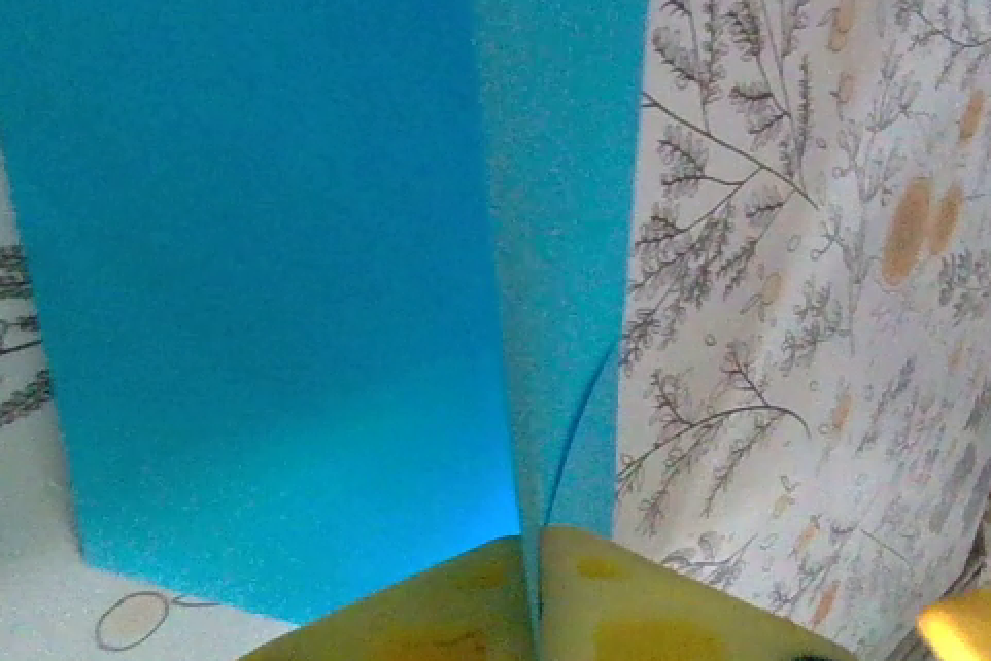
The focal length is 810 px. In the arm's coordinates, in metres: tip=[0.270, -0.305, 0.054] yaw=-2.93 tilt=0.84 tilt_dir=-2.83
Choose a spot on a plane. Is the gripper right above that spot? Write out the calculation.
Plane: pixel (272, 194)
Spot straight below the gripper: (348, 450)
Gap right in the picture ≈ -0.012 m
Gap up in the picture ≈ 0.043 m
Picture right, in the arm's axes = (cos(yaw), sin(yaw)) = (cos(-2.93), sin(-2.93)) = (-0.978, -0.210)
Picture up, in the arm's axes = (-sin(yaw), cos(yaw)) = (0.210, -0.978)
Move = gap right * picture right + gap up * picture up = -0.012 * (-0.978, -0.210) + 0.043 * (0.210, -0.978) = (0.021, -0.040) m
Target = tip + move = (0.270, -0.305) + (0.021, -0.040) = (0.291, -0.345) m
Length of the move = sqrt(0.021^2 + (-0.040)^2) = 0.045 m
Lined up (within 0.02 m)? 0.045 >= 0.02, so no
